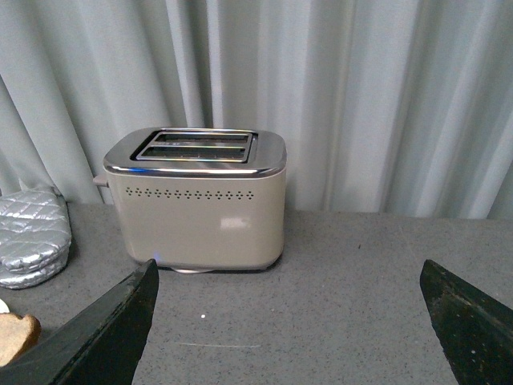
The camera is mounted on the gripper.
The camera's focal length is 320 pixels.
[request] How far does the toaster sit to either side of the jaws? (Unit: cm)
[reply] left 8.4 centimetres
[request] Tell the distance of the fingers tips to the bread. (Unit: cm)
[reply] 40.0 centimetres
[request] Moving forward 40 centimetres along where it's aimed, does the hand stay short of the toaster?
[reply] no
